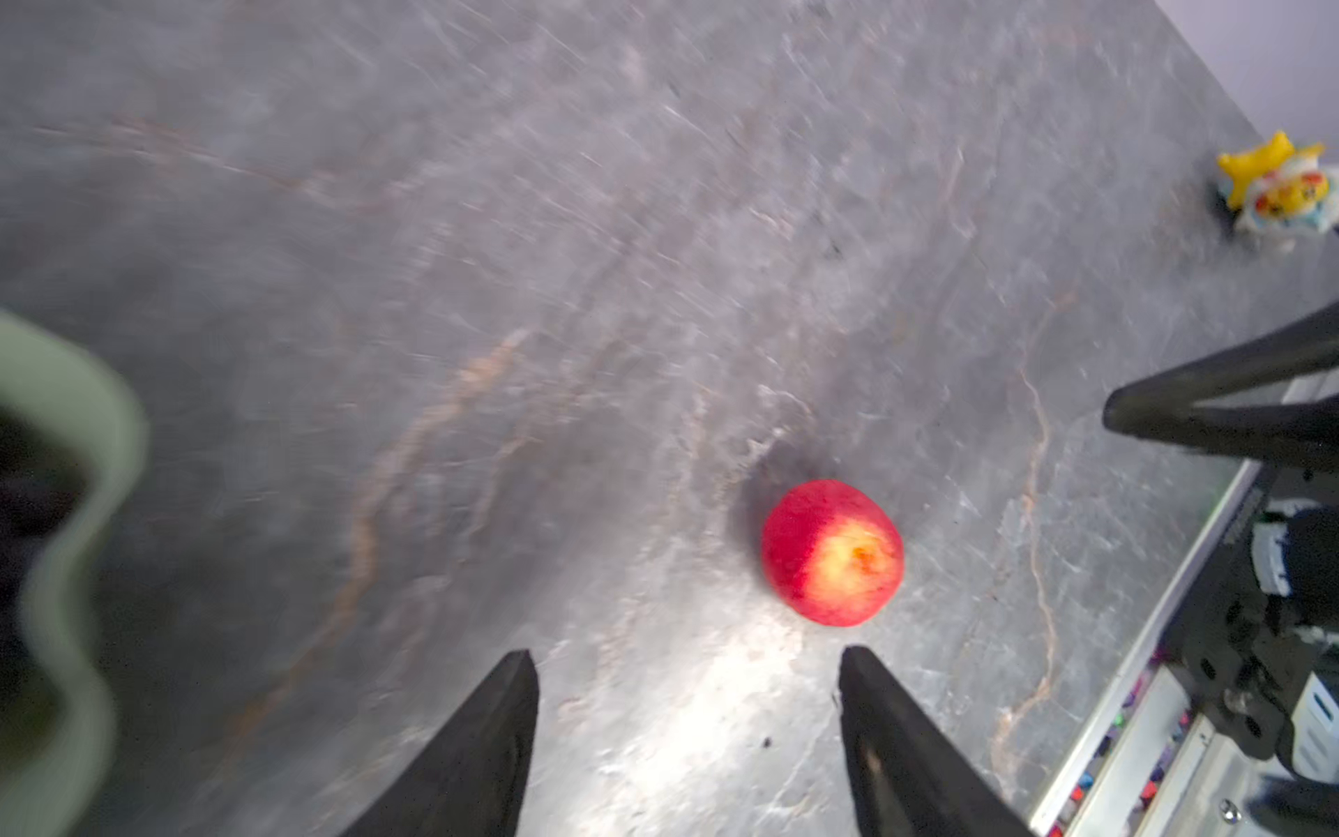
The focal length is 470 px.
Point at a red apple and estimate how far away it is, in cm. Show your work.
Pixel: (830, 536)
Edge pixels: (784, 600), (878, 506)
Size in the image = √((878 - 784)² + (600 - 506)²) = 133 px
Real size ≈ 4.8 cm
Depth = focal length · real size / size in the image = 470 · 4.8 / 133 = 17.0 cm
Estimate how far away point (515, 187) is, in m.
0.215
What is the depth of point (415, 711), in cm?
17.1
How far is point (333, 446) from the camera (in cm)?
18.1
